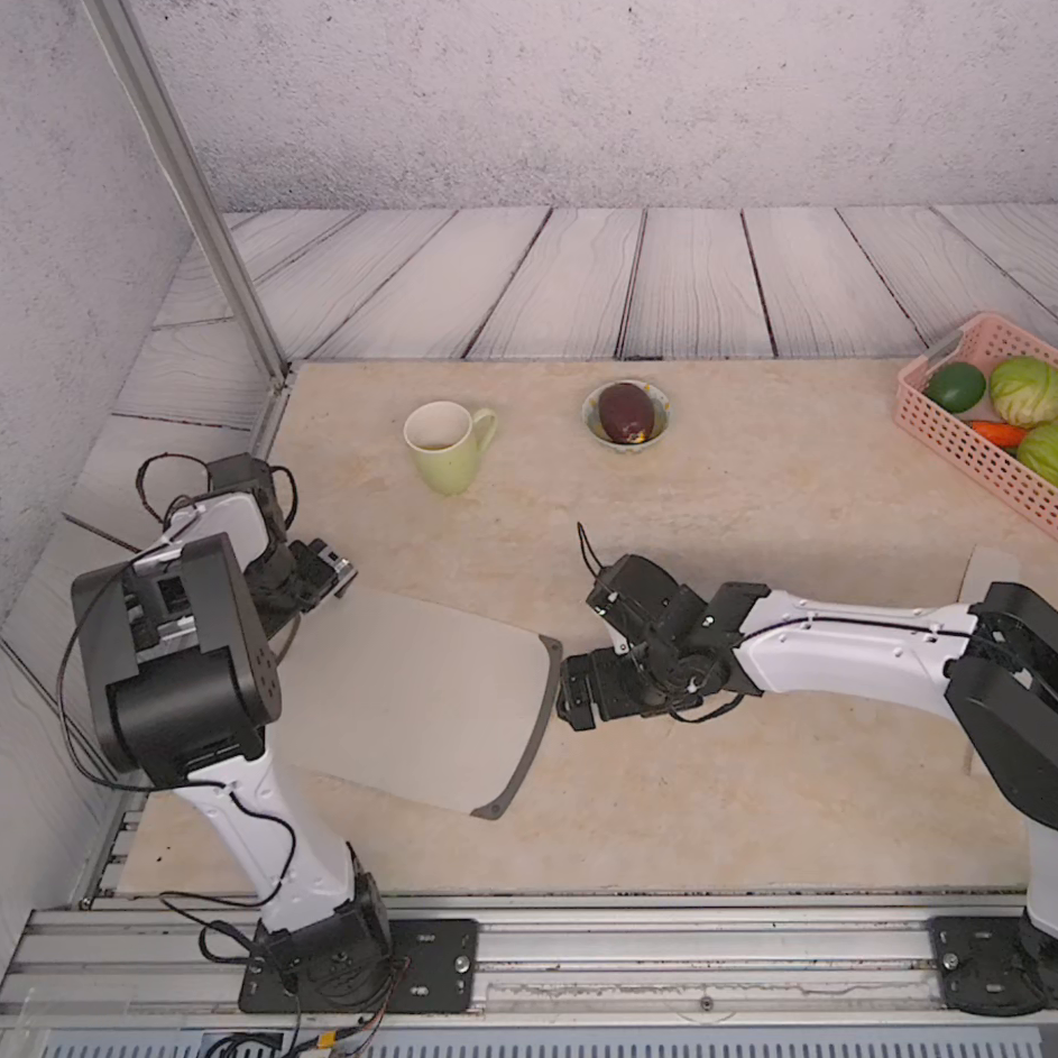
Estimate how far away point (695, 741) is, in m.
0.880
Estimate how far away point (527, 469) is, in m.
1.119
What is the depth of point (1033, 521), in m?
1.042
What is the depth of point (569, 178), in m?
1.050
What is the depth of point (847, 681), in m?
0.573
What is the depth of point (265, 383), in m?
1.268
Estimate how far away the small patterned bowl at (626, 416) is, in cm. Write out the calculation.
Edge pixels: (582, 416), (670, 416)
True size ≈ 11.6 cm
Size in pixels = 670 − 582 = 88 px
Focal length ≈ 850 px
Distance from the camera = focal length × true size / size in pixels = 850 × 11.6 / 88 = 112.0 cm
